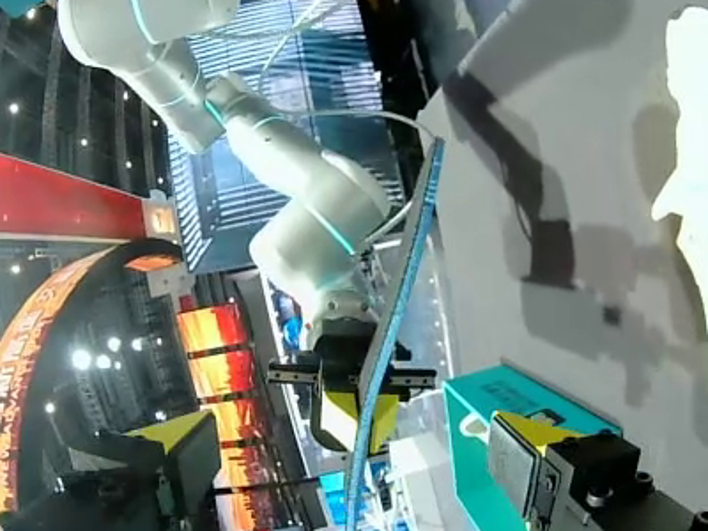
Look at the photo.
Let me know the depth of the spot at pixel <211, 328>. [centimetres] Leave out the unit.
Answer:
679
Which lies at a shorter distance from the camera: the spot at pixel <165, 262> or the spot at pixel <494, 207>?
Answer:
spot at pixel <494, 207>
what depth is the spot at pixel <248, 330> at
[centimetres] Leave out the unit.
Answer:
684
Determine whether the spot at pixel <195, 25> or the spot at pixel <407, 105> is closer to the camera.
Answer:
spot at pixel <195, 25>
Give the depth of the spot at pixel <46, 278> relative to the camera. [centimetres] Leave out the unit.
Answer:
404
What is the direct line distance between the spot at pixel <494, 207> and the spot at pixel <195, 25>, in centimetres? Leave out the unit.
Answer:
57
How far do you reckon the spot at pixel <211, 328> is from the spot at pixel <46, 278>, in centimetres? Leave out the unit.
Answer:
338
